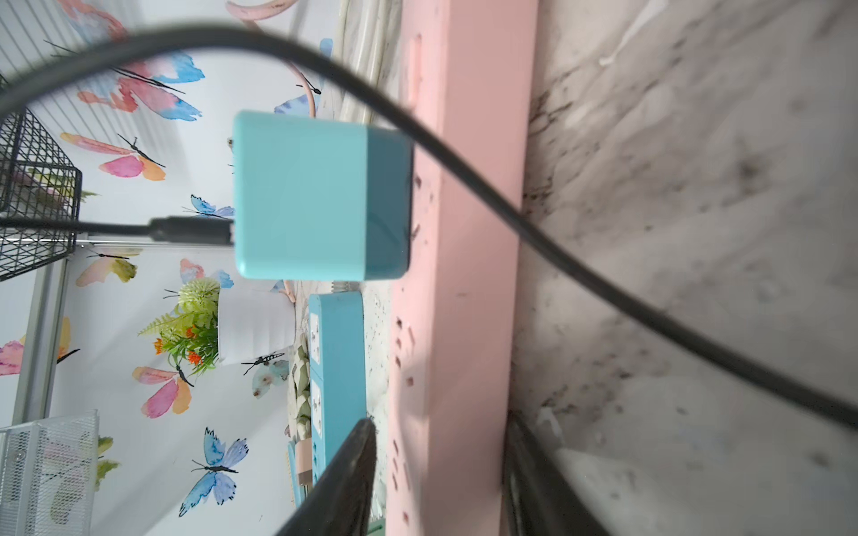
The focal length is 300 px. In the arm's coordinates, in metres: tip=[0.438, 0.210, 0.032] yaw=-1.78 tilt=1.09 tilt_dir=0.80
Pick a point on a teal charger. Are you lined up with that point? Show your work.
Teal charger: at (301, 195)
Going straight down, the gripper lands at: (433, 437)
Gap right in the image: about 0.003 m
Gap up in the image: about 0.066 m
Image right, in the arm's axes = (cos(yaw), sin(yaw)) = (cos(-1.78), sin(-1.78)) = (-0.208, -0.978)
Image up, in the arm's axes = (-sin(yaw), cos(yaw)) = (0.978, -0.208)
Move = gap right * image right + gap up * image up = 0.003 * (-0.208, -0.978) + 0.066 * (0.978, -0.208) = (0.064, -0.017) m
Target = tip + move = (0.438, 0.210) + (0.064, -0.017) = (0.502, 0.193) m
Length of the move = sqrt(0.064^2 + (-0.017)^2) = 0.066 m
Lined up (within 0.02 m)? 0.066 >= 0.02, so no
